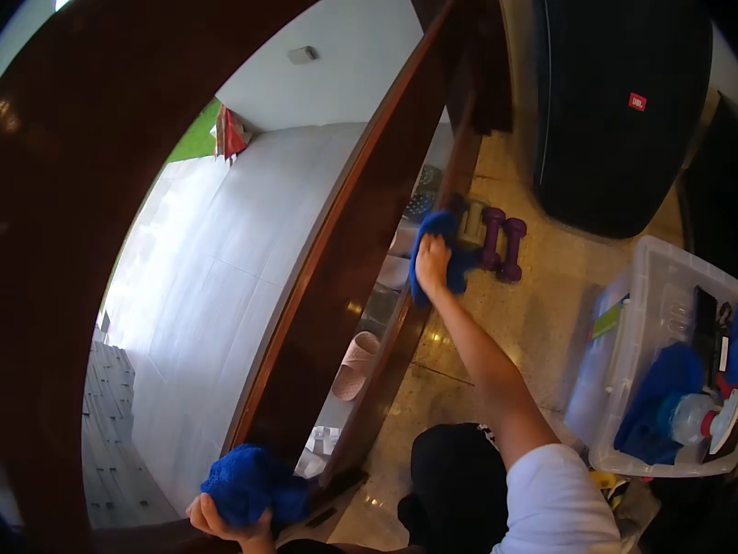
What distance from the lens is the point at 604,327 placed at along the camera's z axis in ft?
1.436

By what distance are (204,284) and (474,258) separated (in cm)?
133.7

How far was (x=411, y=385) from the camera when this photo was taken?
0.689 meters

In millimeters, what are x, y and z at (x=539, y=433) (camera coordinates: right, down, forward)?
(194, 177, 241)

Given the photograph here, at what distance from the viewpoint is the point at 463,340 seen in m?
0.408

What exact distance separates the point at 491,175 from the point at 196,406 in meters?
1.587

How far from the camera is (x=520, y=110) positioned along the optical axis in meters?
0.789

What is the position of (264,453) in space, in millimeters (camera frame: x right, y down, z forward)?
(-106, 181, 234)

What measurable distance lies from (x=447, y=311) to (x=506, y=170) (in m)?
0.603

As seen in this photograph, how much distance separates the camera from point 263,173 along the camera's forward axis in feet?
4.583

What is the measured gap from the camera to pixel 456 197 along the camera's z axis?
69.7 cm

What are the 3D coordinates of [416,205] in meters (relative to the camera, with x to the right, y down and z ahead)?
(0.162, -0.242, 0.933)

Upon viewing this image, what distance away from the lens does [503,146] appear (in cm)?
80.9

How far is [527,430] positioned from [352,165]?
365mm

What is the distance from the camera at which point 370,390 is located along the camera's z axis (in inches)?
21.56

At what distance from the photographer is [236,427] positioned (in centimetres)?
24.9

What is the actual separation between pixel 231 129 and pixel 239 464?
191.6cm
